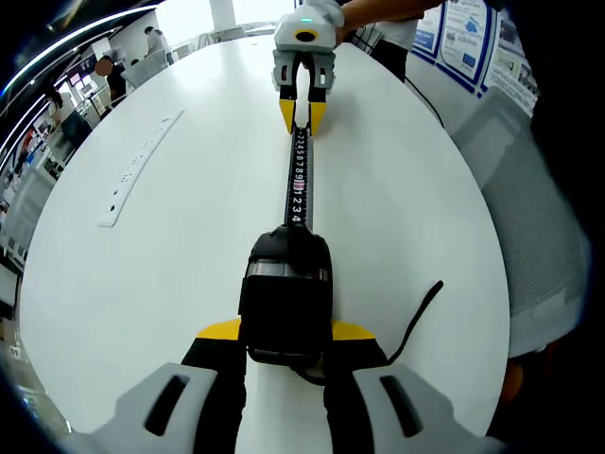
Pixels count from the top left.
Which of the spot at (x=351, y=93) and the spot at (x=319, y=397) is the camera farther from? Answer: The spot at (x=351, y=93)
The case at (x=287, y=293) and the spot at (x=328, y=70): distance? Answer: Roughly 28.0 cm
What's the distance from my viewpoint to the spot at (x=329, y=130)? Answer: Roughly 26.9 cm
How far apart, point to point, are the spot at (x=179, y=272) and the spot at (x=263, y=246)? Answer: Roughly 13.1 cm
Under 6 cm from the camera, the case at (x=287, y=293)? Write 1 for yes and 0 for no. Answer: 0
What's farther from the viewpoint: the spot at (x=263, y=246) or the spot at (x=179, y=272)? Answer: The spot at (x=179, y=272)
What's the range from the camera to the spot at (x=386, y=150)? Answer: Roughly 25.0 cm
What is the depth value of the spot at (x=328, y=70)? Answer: Roughly 20.3 cm
